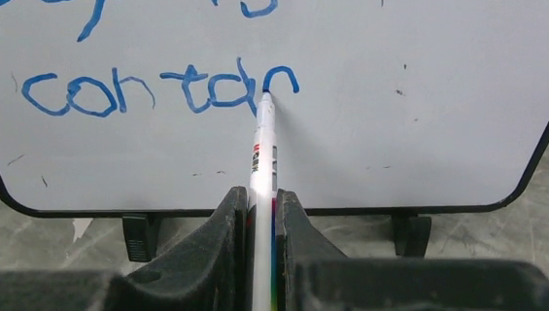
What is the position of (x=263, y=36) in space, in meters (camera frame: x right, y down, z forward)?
(-0.005, -0.052, 0.185)

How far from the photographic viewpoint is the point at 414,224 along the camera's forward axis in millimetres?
250

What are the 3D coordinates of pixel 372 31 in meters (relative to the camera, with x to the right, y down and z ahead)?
(0.043, -0.054, 0.182)

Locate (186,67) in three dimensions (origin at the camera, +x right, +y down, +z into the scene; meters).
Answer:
(-0.040, -0.040, 0.194)

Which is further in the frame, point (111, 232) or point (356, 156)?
point (111, 232)

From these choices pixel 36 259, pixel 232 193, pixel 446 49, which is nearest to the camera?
pixel 232 193

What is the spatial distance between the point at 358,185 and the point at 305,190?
2.8cm

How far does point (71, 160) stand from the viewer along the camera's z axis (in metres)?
0.222

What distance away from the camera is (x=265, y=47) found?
0.614 ft

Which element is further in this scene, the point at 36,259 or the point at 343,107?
the point at 36,259

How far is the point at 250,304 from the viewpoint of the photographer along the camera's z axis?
110mm

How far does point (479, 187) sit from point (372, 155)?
0.212 ft

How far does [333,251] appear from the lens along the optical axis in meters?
0.094

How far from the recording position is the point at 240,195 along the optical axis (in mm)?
142

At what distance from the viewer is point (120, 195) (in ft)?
0.770

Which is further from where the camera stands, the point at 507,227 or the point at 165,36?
the point at 507,227

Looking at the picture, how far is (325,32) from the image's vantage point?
183mm

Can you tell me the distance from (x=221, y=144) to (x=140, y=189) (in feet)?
0.180

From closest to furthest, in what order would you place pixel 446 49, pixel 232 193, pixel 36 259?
pixel 232 193 → pixel 446 49 → pixel 36 259

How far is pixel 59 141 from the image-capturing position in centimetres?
21.6

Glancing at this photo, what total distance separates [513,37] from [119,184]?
20.7 centimetres

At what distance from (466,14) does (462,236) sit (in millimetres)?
155

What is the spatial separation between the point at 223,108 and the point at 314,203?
74 millimetres
